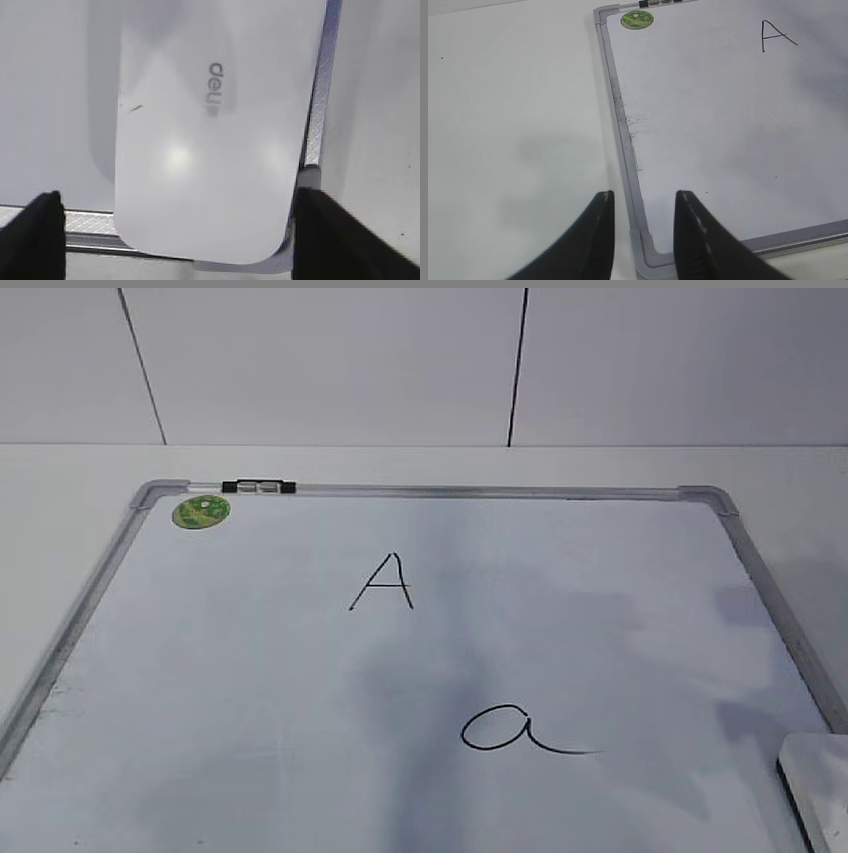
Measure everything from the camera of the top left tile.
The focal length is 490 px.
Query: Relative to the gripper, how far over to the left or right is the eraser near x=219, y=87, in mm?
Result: Looks like 15 millimeters to the right.
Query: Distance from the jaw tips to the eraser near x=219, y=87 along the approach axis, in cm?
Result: Roughly 5 centimeters.
